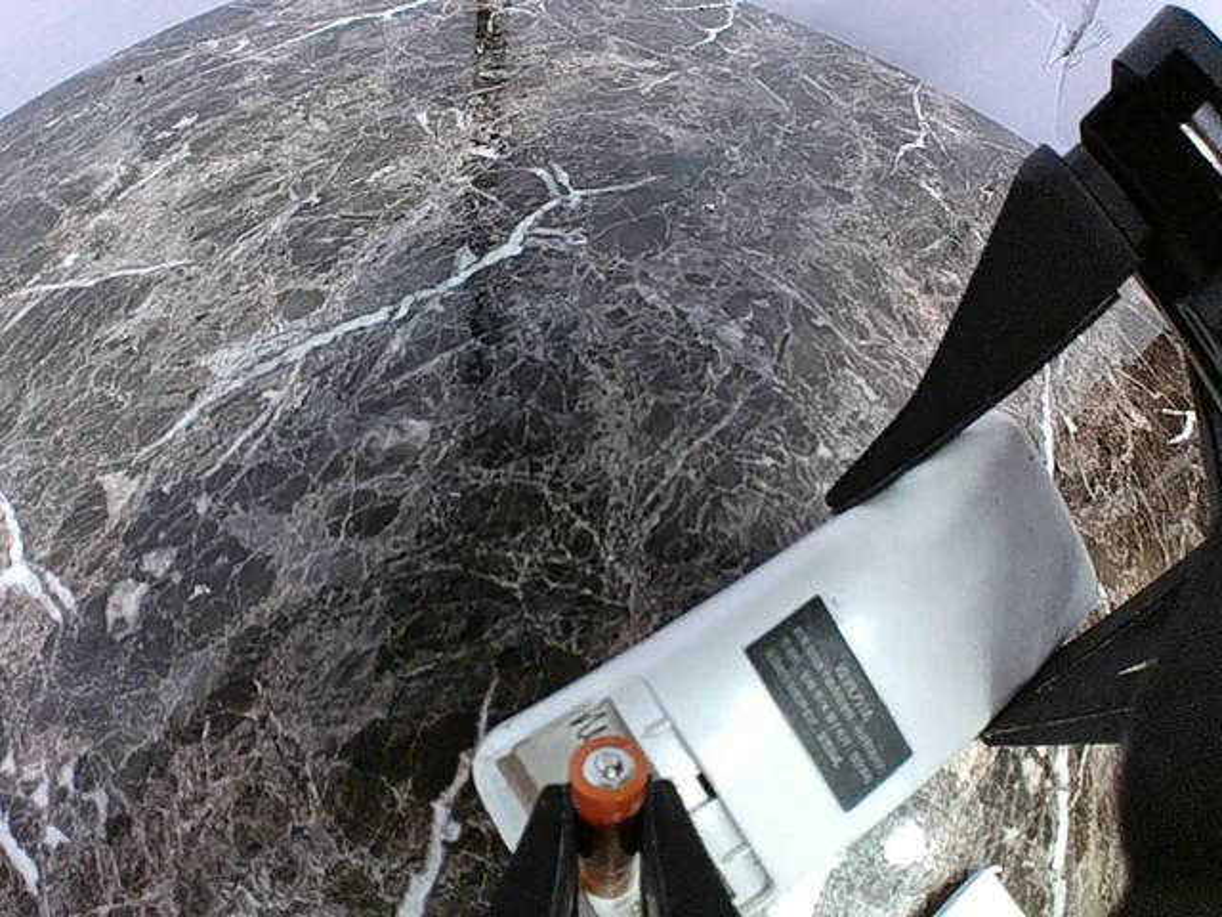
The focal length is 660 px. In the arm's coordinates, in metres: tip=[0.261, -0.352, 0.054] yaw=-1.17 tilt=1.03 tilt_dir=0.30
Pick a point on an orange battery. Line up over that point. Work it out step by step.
Orange battery: pixel (608, 768)
Where the gripper would land: (610, 808)
Error right in the image ~ -0.004 m
Error up in the image ~ 0.004 m
Image right, in the arm's axes = (cos(yaw), sin(yaw)) = (cos(-1.17), sin(-1.17)) = (0.390, -0.921)
Image up, in the arm's axes = (-sin(yaw), cos(yaw)) = (0.921, 0.390)
Move = error right * image right + error up * image up = -0.004 * (0.390, -0.921) + 0.004 * (0.921, 0.390) = (0.002, 0.005) m
New position = tip + move = (0.261, -0.352) + (0.002, 0.005) = (0.263, -0.347) m
Length of the move = sqrt(0.002**2 + 0.005**2) = 0.005 m
Lined up already (within 0.02 m)? 0.005 < 0.02, so yes
